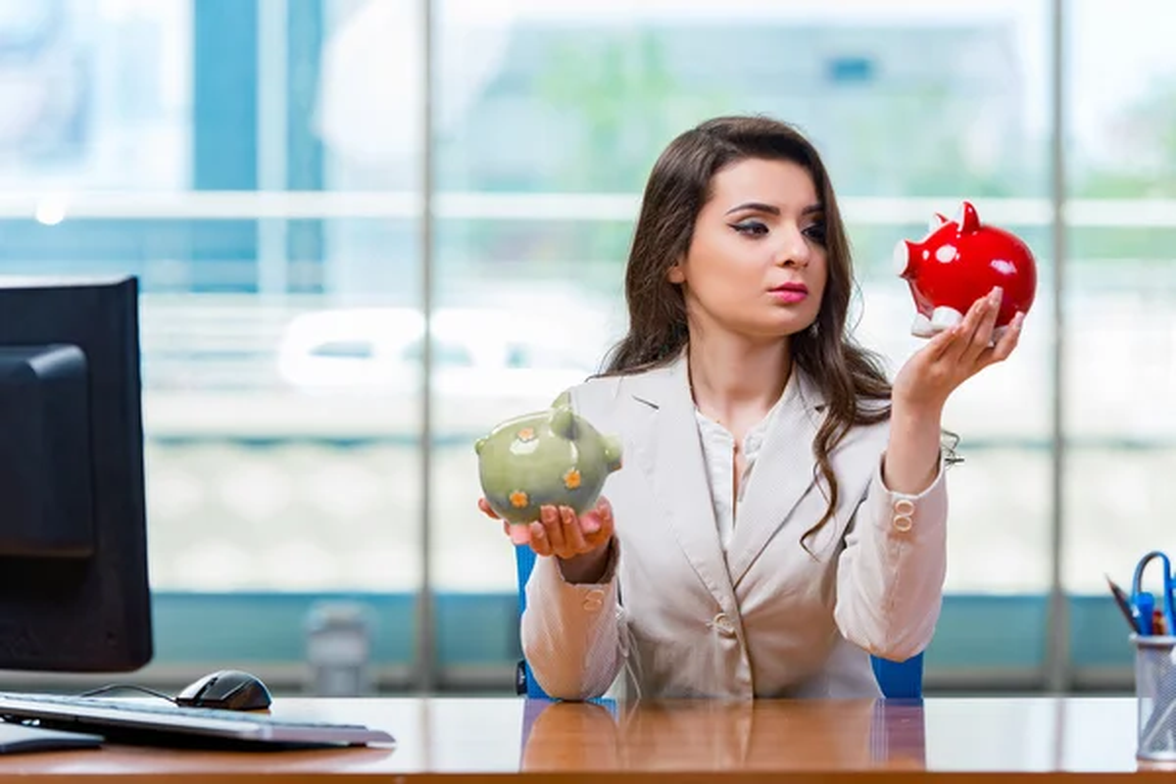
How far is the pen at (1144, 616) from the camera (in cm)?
278.1
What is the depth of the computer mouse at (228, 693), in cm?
313.4
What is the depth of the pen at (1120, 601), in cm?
278.6
